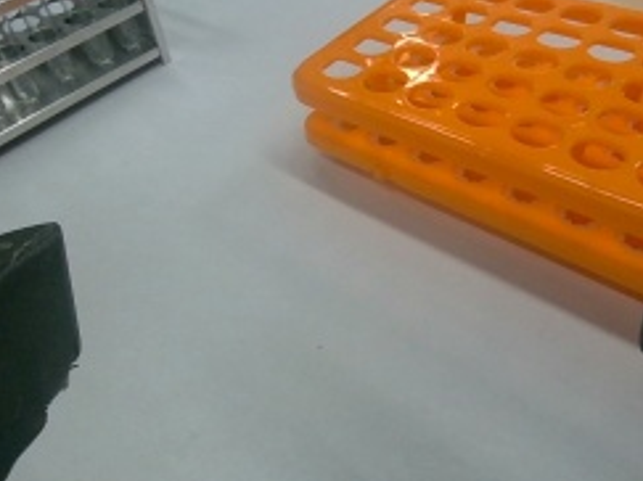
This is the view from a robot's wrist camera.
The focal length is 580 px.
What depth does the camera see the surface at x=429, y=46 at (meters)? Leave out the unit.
0.258

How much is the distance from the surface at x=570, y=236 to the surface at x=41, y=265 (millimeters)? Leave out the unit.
182

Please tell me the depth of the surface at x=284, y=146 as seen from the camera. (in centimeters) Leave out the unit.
29.8

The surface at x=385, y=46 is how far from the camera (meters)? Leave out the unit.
0.271

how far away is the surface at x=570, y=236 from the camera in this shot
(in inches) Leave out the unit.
8.2

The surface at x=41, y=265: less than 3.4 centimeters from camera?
no

